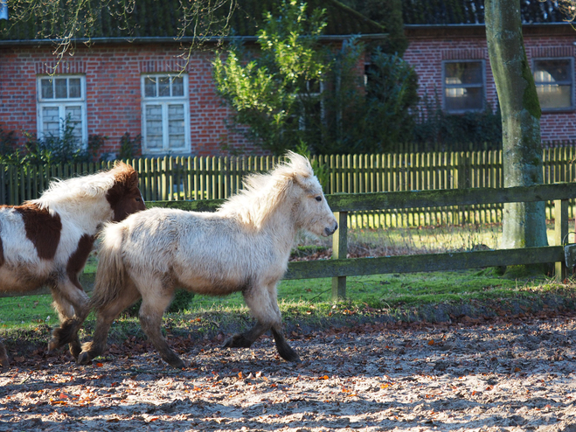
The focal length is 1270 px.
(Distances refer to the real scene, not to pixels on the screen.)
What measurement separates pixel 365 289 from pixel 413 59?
2326 cm

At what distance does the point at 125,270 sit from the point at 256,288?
1.12 metres

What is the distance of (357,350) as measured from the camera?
11781 mm

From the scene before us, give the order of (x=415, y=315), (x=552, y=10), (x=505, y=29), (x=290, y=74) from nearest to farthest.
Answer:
(x=415, y=315) < (x=505, y=29) < (x=290, y=74) < (x=552, y=10)

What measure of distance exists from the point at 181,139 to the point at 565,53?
13394 millimetres

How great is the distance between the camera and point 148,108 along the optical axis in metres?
34.8

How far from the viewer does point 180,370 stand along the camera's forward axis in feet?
34.9

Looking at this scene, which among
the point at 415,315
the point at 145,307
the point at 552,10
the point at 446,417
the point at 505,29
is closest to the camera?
the point at 446,417

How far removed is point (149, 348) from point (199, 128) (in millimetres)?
22871

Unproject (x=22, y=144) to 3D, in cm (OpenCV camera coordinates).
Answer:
(-702, -188, 3359)

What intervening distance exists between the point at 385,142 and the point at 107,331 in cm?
2234

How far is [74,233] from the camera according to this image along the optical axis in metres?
11.5

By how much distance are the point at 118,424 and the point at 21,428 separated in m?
0.60

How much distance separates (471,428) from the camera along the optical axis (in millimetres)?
7598

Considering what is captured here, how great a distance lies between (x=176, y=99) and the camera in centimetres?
3484

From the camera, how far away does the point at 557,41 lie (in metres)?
40.5

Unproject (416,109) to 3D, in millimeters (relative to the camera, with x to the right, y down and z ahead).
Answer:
(3744, -3095, 37031)

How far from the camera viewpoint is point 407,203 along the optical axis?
15070mm

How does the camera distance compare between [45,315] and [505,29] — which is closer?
[45,315]

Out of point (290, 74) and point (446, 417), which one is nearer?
point (446, 417)

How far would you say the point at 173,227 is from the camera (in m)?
10.6

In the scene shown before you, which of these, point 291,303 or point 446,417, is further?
point 291,303

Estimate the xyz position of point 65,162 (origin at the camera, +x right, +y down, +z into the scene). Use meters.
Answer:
(-5.47, -1.33, 31.33)
